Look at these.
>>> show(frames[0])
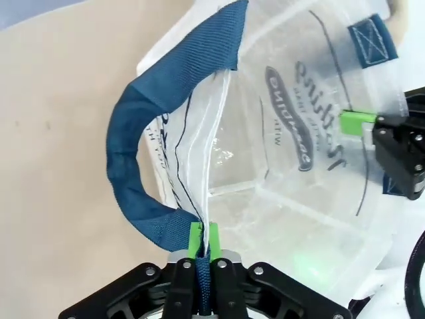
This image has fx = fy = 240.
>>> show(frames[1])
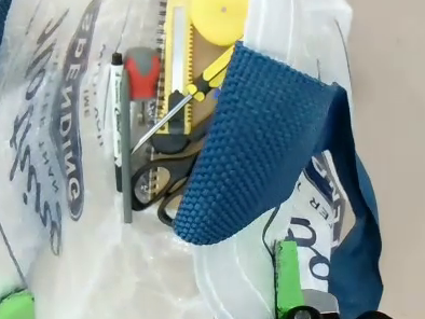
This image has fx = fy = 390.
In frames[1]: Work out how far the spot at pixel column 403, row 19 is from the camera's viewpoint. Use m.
0.312 m

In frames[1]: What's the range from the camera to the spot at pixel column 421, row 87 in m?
0.318 m

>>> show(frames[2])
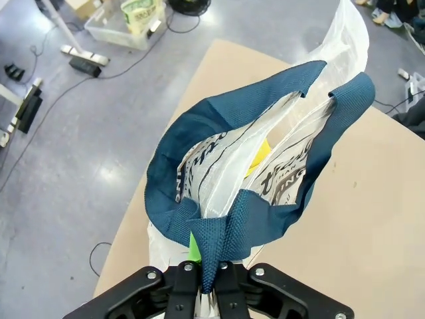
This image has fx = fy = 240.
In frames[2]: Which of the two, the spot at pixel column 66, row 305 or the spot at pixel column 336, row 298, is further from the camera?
The spot at pixel column 66, row 305

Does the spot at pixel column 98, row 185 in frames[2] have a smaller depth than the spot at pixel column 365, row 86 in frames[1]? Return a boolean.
False

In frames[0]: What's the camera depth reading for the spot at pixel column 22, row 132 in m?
0.286 m

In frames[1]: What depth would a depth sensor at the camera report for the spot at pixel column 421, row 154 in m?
0.327 m

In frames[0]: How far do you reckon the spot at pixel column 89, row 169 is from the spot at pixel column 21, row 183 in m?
0.127 m

